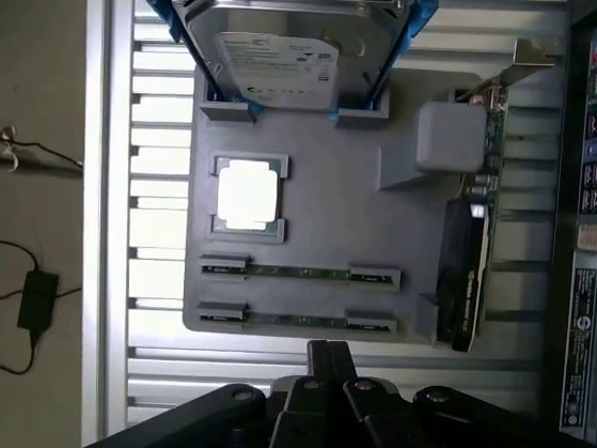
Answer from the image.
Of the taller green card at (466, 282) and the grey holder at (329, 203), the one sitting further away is the grey holder.
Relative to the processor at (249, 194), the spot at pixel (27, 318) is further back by 34.3 inches.
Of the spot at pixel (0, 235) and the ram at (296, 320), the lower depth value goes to the ram at (296, 320).
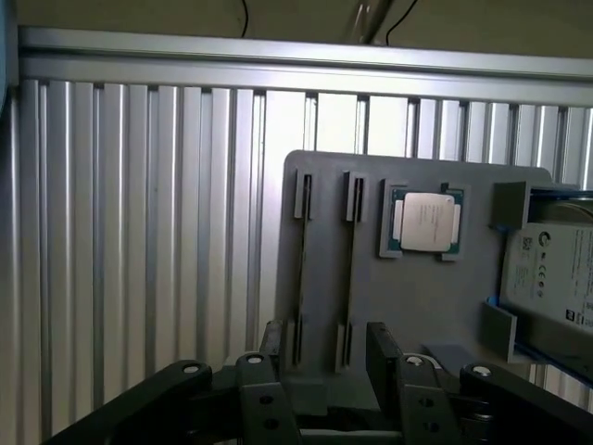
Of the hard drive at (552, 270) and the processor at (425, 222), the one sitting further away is the processor.
